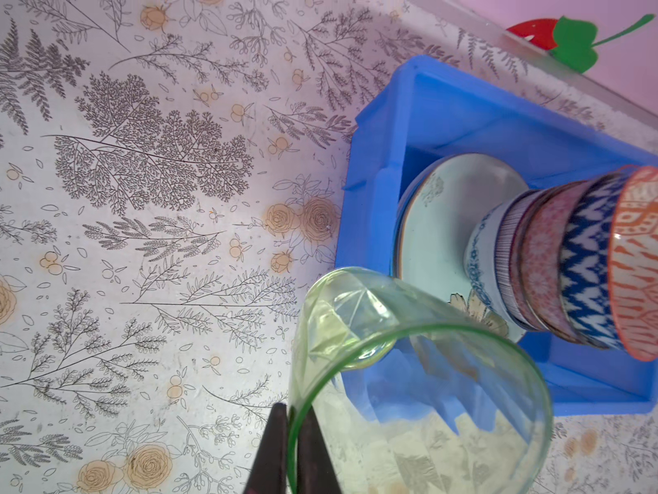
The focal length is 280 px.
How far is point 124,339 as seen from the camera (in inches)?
8.43

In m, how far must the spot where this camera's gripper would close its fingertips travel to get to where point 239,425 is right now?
0.210

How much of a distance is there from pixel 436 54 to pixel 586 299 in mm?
277

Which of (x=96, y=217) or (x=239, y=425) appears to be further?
(x=239, y=425)

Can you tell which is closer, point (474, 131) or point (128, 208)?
point (128, 208)

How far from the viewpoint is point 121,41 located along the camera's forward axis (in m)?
0.213

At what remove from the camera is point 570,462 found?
1.482ft

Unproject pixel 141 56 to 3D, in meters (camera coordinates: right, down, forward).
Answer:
(-0.158, -0.149, 0.219)

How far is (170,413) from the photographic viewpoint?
9.03 inches

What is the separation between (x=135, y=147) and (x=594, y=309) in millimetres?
345

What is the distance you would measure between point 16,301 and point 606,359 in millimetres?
602

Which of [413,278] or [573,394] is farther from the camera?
[573,394]

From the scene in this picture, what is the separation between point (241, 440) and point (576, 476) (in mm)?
523

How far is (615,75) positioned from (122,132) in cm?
64.3

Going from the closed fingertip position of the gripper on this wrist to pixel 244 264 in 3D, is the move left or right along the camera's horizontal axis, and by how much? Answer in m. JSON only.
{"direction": "left", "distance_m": 0.069}

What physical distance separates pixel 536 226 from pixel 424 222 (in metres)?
0.086

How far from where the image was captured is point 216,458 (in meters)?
0.246

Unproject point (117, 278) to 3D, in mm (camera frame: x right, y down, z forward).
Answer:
(-180, 25, 212)

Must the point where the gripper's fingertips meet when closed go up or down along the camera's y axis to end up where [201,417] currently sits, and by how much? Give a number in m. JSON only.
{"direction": "down", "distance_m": 0.095}

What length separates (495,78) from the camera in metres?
0.375

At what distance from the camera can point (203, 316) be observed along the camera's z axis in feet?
0.788

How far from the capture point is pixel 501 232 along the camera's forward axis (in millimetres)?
248

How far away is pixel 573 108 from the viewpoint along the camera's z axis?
431 millimetres

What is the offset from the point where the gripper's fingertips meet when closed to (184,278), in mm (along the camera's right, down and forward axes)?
(-118, -28, 142)

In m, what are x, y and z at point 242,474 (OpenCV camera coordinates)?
(-0.086, 0.211, 0.256)
